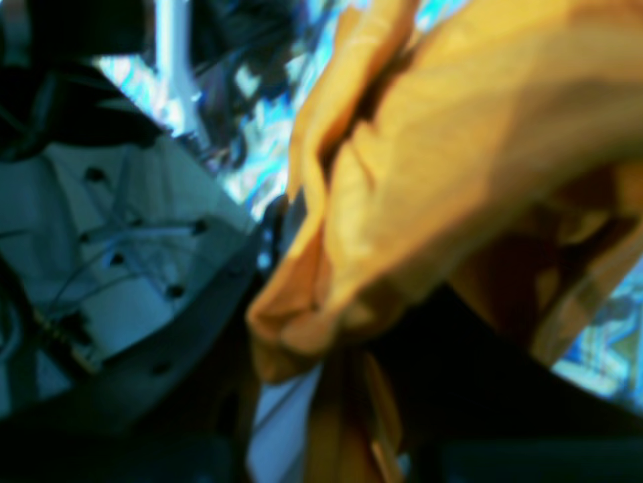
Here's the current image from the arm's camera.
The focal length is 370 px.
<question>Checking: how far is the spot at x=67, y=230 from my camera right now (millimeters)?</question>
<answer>Roughly 1108 mm.</answer>
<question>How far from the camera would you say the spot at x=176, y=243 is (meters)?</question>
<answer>It's roughly 1.320 m from the lens.</answer>
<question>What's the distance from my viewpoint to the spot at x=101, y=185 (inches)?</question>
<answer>The depth is 54.9 in.</answer>
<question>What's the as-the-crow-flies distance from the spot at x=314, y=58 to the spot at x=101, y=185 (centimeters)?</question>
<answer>My estimate is 143.0 cm.</answer>
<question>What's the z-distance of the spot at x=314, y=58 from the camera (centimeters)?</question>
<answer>About 23.3 cm.</answer>
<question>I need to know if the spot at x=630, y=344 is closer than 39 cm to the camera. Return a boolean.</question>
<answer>true</answer>
